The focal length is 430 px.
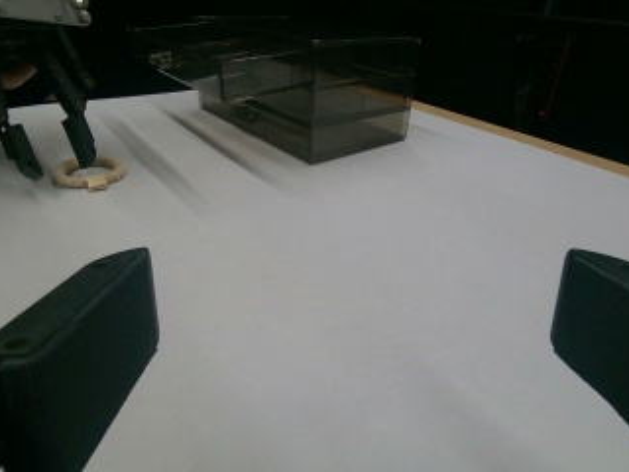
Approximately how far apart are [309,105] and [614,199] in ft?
0.90

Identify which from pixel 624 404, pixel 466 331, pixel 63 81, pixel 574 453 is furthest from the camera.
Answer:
pixel 63 81

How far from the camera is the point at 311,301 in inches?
9.10

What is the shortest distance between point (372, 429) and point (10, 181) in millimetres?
346

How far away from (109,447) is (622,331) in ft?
0.54

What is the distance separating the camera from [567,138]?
169.7cm

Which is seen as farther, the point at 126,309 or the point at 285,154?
the point at 285,154

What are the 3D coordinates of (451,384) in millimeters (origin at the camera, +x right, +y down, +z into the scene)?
(60, 65, 187)

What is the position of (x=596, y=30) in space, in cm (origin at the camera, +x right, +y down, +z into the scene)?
(66.2, -48.2, 99.2)

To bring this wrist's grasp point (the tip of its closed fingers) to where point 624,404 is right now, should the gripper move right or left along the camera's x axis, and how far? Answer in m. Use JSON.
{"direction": "right", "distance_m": 0.048}

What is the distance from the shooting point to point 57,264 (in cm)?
25.2

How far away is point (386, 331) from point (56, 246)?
0.689ft

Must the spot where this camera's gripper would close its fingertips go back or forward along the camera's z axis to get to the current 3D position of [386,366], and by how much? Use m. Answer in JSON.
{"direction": "forward", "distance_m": 0.082}

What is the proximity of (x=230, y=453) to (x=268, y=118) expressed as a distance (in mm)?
340

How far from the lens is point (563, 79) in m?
1.65

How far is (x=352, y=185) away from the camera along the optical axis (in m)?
0.36

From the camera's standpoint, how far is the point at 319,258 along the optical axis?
0.877 feet

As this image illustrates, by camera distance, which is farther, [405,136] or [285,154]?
[405,136]

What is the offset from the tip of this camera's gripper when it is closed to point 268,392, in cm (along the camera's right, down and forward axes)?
(-2.9, 5.9, 6.8)

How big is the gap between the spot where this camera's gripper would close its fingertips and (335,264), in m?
0.15

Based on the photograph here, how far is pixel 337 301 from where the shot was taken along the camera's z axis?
0.23 meters

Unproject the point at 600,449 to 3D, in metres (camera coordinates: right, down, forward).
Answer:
(0.109, 0.082, 0.162)

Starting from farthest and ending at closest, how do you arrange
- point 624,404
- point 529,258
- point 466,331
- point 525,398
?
point 529,258 → point 466,331 → point 525,398 → point 624,404

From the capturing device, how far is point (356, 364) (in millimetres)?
194

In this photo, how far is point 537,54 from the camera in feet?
5.20

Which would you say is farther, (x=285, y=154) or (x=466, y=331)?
(x=285, y=154)

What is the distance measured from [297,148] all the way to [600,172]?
294 millimetres
